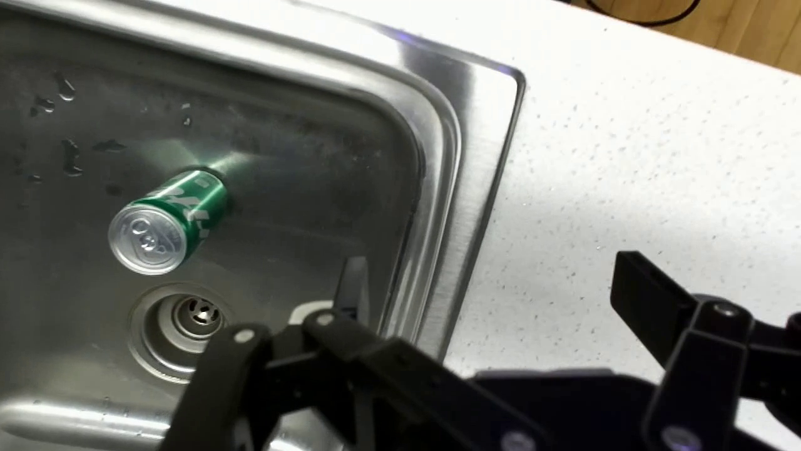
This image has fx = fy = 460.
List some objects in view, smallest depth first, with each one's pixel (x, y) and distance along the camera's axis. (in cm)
1. green soda can: [156, 232], 32.6 cm
2. stainless steel sink: [331, 137], 41.5 cm

